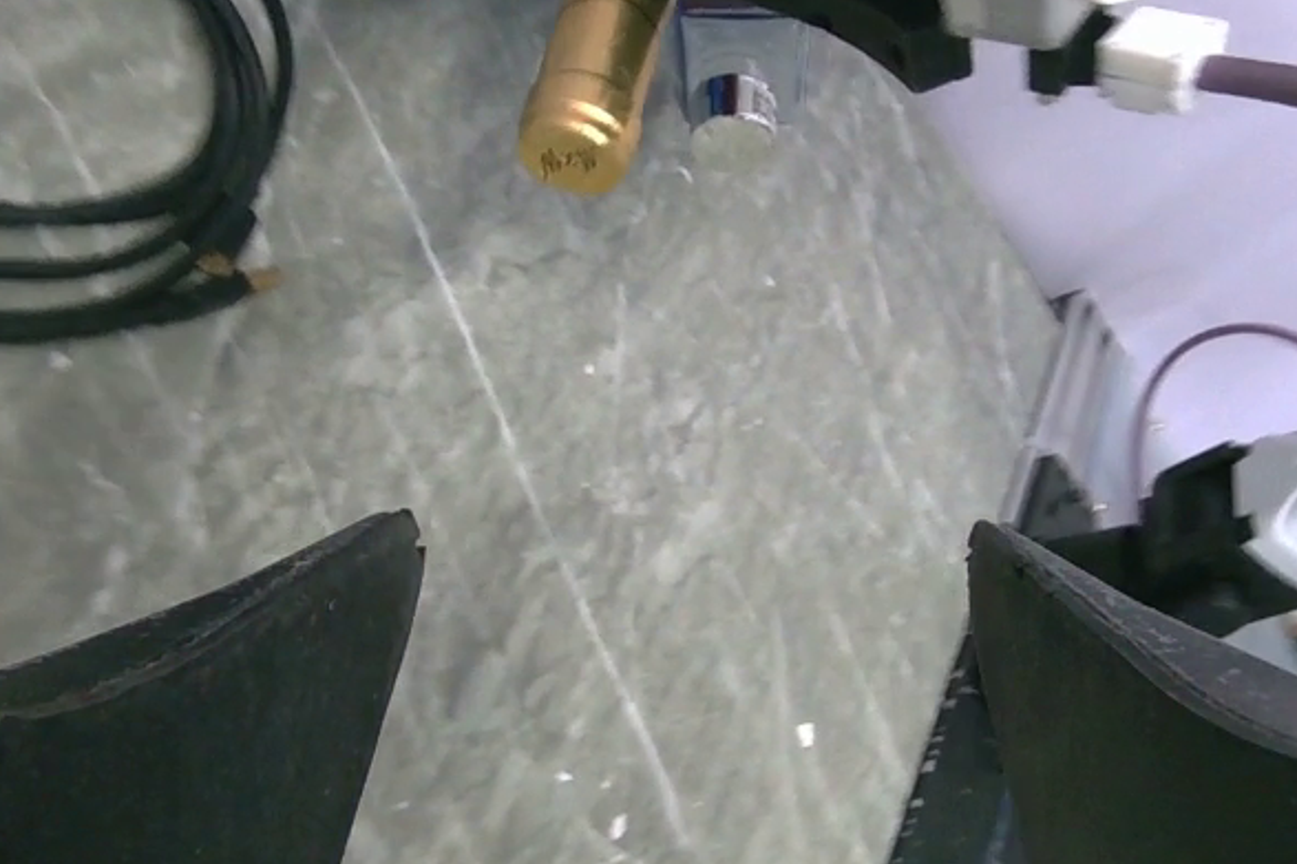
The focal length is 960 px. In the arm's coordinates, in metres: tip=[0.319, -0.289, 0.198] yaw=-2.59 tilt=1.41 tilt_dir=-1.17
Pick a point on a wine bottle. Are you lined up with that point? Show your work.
Wine bottle: pixel (557, 146)
Going straight down, the gripper lands at: (281, 696)
Gap right in the image ≈ -0.005 m, ignoring height (the point only appears right of the landing spot because of the viewpoint)
Gap up in the image ≈ 0.111 m
Image right, in the arm's axes = (cos(yaw), sin(yaw)) = (cos(-2.59), sin(-2.59)) = (-0.852, -0.524)
Image up, in the arm's axes = (-sin(yaw), cos(yaw)) = (0.524, -0.852)
Move = gap right × image right + gap up × image up = -0.005 × (-0.852, -0.524) + 0.111 × (0.524, -0.852) = (0.062, -0.092) m
New position = tip + move = (0.319, -0.289) + (0.062, -0.092) = (0.381, -0.381) m
Distance to move = √(0.062² + (-0.092)²) = 0.111 m
Lined up (within 0.02 m)? 0.111 ≥ 0.02, so no
